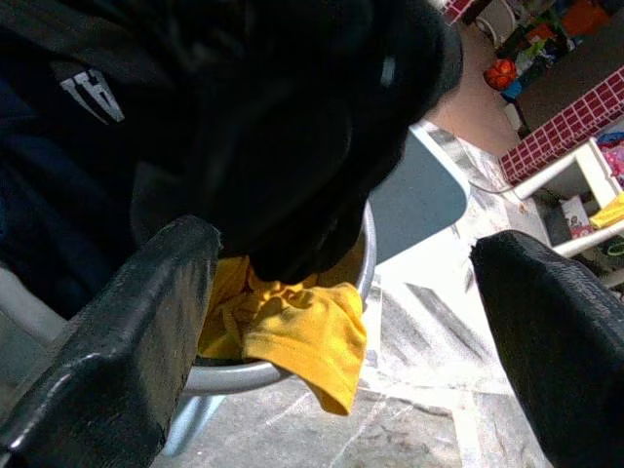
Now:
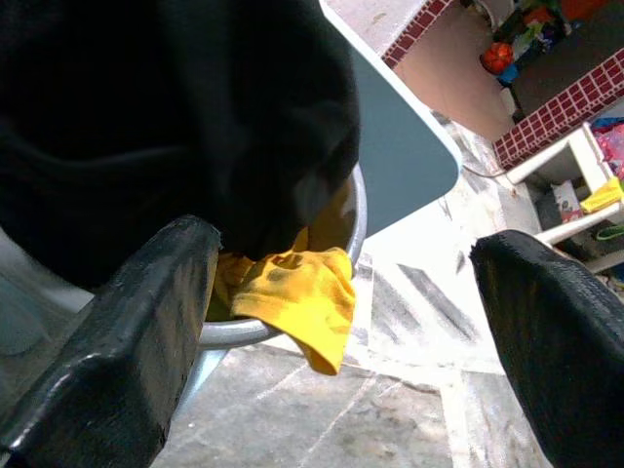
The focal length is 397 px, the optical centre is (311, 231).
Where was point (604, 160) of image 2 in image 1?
[613, 175]
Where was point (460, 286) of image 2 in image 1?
[470, 305]
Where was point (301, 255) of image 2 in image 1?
[312, 293]
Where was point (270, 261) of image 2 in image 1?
[281, 297]
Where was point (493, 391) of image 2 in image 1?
[507, 413]
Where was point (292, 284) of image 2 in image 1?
[303, 324]
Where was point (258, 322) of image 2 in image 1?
[270, 364]
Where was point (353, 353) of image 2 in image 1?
[363, 376]
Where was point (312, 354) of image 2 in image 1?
[324, 396]
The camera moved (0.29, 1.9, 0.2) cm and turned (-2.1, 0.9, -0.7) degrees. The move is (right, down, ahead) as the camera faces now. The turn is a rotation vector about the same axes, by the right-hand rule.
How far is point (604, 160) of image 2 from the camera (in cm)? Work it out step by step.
In image 1: (613, 175)
Lens distortion: small
With the camera's turn undone = (613, 175) rotated by (2.1, -0.9, 0.7) degrees = (606, 164)
Disparity in y = 164 - 160 = 4 px, too small to triangulate
Depth by eye: about 163.5 cm
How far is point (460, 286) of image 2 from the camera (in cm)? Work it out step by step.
In image 1: (470, 305)
Lens distortion: small
With the camera's turn undone = (470, 305) rotated by (2.1, -0.9, 0.7) degrees = (461, 292)
Disparity in y = 292 - 286 = 6 px, too small to triangulate
Depth by eye: about 140.3 cm
